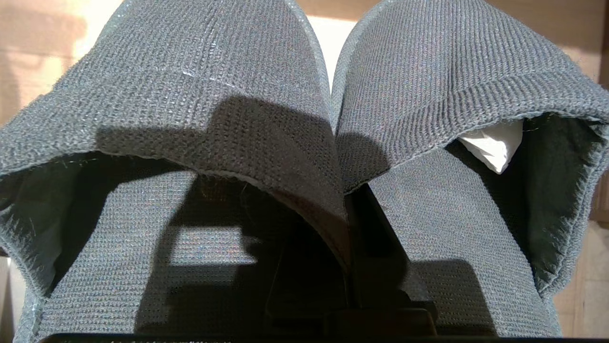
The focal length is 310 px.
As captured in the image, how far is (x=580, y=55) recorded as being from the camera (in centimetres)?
58.8

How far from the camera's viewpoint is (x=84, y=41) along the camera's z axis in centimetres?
54.4

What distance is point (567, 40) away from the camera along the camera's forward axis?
58.7 centimetres

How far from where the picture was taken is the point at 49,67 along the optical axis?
54.1 centimetres

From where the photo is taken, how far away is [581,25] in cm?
58.8

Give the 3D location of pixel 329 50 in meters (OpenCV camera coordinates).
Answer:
(0.045, -0.226, 0.574)

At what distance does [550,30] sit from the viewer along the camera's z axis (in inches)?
22.99

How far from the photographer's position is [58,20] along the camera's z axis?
0.541m

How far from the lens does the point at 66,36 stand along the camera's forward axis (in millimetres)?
543

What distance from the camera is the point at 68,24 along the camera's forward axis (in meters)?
0.543

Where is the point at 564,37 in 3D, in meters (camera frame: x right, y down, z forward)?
(0.503, -0.260, 0.587)

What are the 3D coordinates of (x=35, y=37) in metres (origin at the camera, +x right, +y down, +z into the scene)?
(-0.479, -0.238, 0.540)
